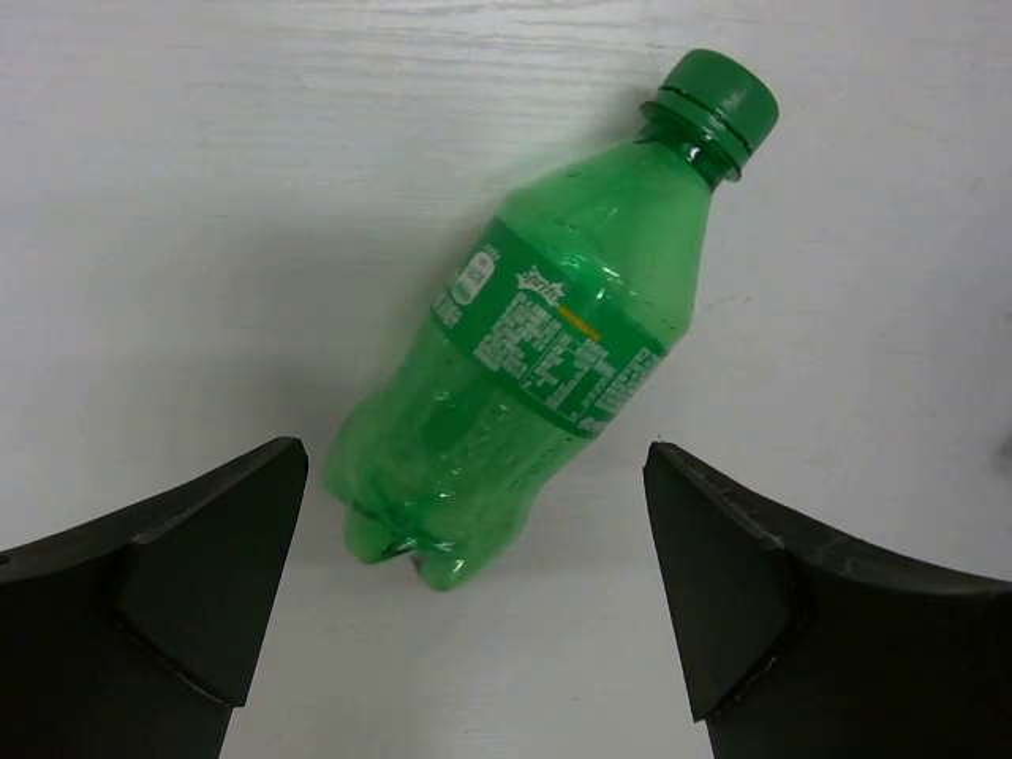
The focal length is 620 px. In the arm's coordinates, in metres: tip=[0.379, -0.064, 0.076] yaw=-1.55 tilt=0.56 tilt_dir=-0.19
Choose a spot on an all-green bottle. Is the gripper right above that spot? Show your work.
All-green bottle: pixel (571, 299)
Where the gripper would land: (468, 439)
Offset right in the image ≈ 0.024 m
Offset up in the image ≈ 0.037 m
Image right, in the arm's axes = (cos(yaw), sin(yaw)) = (cos(-1.55), sin(-1.55)) = (0.021, -1.000)
Image up, in the arm's axes = (-sin(yaw), cos(yaw)) = (1.000, 0.021)
Move = offset right · image right + offset up · image up = 0.024 · (0.021, -1.000) + 0.037 · (1.000, 0.021) = (0.038, -0.023) m
New position = tip + move = (0.379, -0.064) + (0.038, -0.023) = (0.417, -0.087) m
Length of the move = √(0.038² + (-0.023)²) = 0.044 m
Lined up (within 0.02 m)? 0.044 ≥ 0.02, so no
